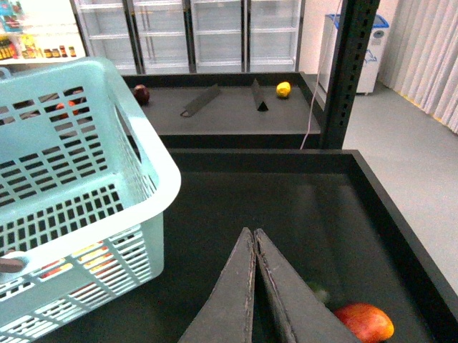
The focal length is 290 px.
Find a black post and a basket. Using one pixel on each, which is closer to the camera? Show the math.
Black post: pixel (351, 71), depth ≈ 70.9 cm
Basket: pixel (154, 153), depth ≈ 24.3 cm
Comparison: 24.3 < 70.9
Answer: basket
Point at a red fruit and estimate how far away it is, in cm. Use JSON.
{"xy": [365, 321], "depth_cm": 41.5}
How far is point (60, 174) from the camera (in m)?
0.441
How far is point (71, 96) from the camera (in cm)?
37.1
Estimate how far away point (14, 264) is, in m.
0.175
